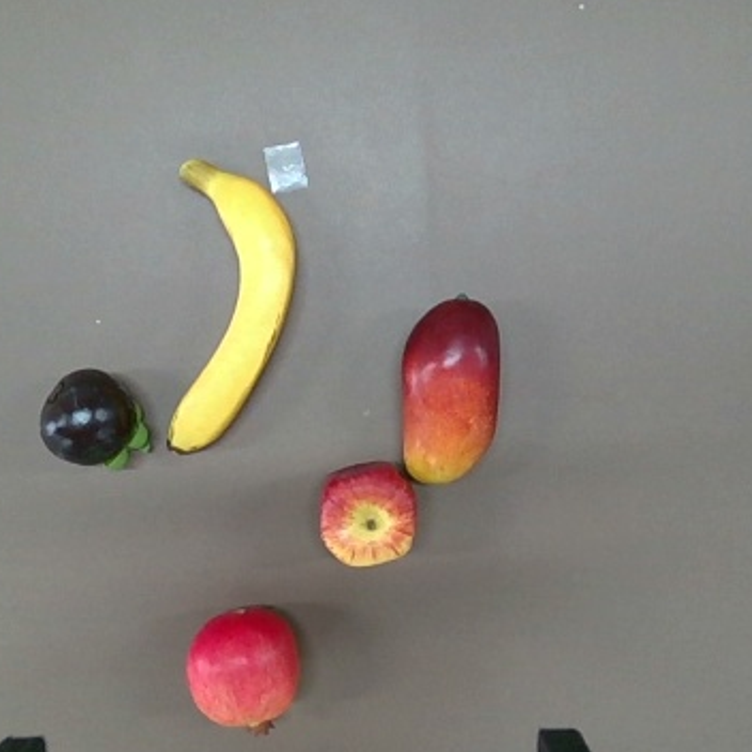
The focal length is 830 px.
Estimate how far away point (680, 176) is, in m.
0.54
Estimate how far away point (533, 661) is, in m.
0.61
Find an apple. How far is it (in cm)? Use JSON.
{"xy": [366, 498], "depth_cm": 52.5}
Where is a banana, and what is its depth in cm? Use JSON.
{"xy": [251, 214], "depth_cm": 52.3}
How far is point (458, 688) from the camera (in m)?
0.61
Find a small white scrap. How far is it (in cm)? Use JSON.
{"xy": [285, 161], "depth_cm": 54.3}
